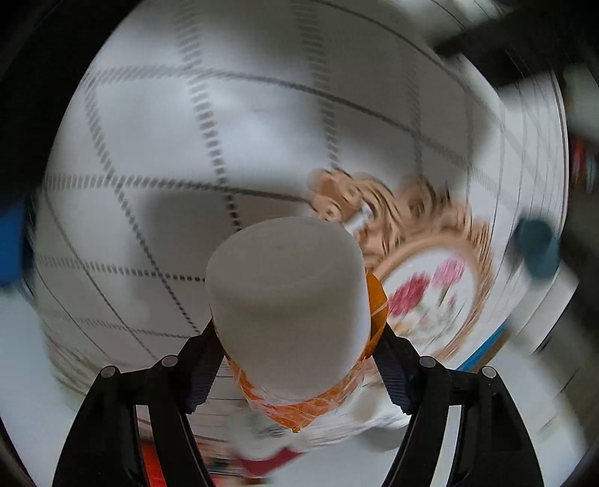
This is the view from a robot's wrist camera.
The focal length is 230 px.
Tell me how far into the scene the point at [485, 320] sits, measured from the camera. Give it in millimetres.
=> about 325 millimetres
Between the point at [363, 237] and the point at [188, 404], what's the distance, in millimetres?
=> about 147 millimetres
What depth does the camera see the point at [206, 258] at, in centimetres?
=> about 14.3 centimetres
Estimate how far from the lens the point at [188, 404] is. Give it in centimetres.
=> about 6.0 centimetres
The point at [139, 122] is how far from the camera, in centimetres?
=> about 9.0 centimetres
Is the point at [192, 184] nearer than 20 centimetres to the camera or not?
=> yes
